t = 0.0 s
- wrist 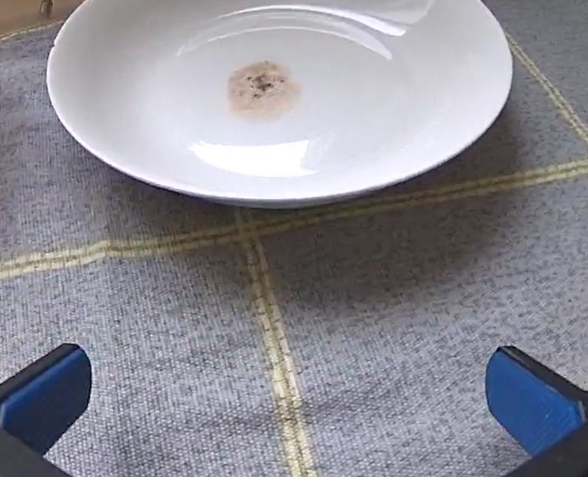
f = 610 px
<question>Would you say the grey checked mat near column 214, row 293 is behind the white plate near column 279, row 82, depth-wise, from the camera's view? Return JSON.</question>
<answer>{"answer": false}</answer>
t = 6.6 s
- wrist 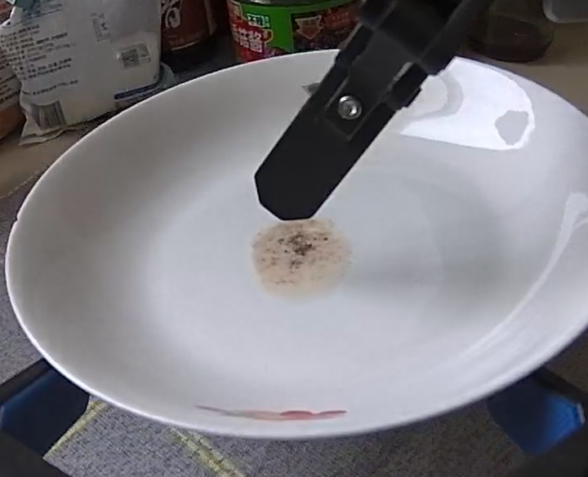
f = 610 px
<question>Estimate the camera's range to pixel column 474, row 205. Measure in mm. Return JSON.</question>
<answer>{"answer_mm": 179}</answer>
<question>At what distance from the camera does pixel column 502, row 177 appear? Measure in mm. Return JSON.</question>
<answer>{"answer_mm": 179}</answer>
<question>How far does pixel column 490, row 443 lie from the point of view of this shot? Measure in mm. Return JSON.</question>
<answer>{"answer_mm": 197}</answer>
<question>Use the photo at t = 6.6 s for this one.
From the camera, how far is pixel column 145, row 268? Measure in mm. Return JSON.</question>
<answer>{"answer_mm": 161}</answer>
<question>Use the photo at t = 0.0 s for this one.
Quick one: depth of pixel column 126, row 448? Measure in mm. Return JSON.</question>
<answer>{"answer_mm": 153}</answer>
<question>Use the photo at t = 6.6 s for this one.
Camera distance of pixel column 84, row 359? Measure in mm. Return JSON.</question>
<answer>{"answer_mm": 117}</answer>
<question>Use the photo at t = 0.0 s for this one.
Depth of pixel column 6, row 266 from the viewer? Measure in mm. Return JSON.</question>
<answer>{"answer_mm": 190}</answer>
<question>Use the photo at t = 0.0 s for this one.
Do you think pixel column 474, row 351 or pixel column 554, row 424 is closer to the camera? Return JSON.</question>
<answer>{"answer": "pixel column 554, row 424"}</answer>
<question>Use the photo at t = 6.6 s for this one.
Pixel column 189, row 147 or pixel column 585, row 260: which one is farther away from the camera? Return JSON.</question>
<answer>{"answer": "pixel column 189, row 147"}</answer>
